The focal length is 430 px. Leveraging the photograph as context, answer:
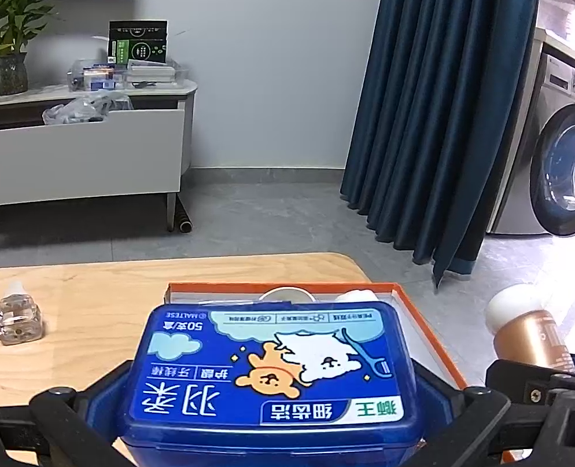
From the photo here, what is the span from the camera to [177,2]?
1.281 meters

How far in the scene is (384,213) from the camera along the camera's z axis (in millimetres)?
1437

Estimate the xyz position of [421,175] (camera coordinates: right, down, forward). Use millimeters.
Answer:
(424, -188, 1310)

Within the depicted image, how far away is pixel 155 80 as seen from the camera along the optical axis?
1.211 m

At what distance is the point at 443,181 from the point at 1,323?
119.5 centimetres

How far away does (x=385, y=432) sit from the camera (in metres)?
0.102

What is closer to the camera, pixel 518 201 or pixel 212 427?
pixel 212 427

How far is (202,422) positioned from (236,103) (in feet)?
5.111

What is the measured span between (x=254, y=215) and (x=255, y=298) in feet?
3.726

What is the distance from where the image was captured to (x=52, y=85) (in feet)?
3.881

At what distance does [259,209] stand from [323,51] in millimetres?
651

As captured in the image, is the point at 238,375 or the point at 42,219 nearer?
the point at 238,375

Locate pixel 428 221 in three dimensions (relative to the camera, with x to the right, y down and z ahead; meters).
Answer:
(0.442, -0.041, 1.300)

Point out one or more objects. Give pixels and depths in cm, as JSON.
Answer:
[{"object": "floss box", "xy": [272, 370], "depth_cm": 11.9}]

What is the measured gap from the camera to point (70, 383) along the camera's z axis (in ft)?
0.999

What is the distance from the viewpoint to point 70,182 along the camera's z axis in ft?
3.331

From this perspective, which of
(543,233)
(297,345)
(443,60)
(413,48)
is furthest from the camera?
(543,233)

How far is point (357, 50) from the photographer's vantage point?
157.1 centimetres
